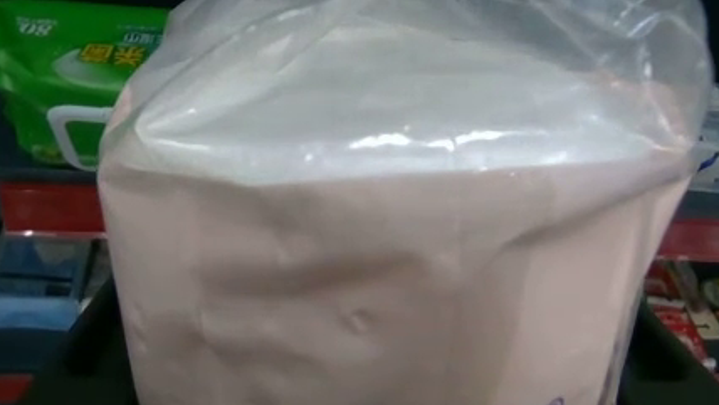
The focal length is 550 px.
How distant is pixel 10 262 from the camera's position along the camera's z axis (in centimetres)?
67.4

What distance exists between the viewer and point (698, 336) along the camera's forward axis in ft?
2.99

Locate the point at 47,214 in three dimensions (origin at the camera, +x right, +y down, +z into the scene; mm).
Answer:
(-208, 8, 348)

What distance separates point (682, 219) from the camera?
46.5 centimetres

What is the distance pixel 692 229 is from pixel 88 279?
2.191 ft

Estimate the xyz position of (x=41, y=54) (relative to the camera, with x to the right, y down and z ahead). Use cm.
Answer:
(-16.5, -7.7, 27.4)

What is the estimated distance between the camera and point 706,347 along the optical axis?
35.52 inches

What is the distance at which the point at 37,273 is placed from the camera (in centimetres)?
67.8

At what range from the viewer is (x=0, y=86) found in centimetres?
26.9

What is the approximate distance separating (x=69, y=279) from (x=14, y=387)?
0.492 feet

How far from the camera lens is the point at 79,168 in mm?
322

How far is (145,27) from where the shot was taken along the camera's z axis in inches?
11.76

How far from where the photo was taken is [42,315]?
0.67 metres

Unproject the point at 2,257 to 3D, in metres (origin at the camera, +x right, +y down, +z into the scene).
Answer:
(-0.467, 0.072, 0.674)
